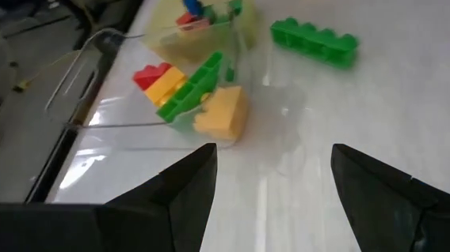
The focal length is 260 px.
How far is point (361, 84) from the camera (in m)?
0.320
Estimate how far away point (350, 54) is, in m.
0.319
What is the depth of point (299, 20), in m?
0.422
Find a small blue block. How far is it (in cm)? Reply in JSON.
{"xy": [192, 4], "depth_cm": 46.2}
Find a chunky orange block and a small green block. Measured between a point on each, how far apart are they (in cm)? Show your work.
Chunky orange block: pixel (219, 122), depth ~ 31.9 cm
Small green block: pixel (318, 43), depth ~ 34.2 cm
Difference across the image ~ 16.6 cm
Depth difference = 34.2 - 31.9 = 2.3 cm
Distance = sqrt(difference across the image**2 + depth difference**2) = sqrt(16.6**2 + 2.3**2) = 16.8 cm
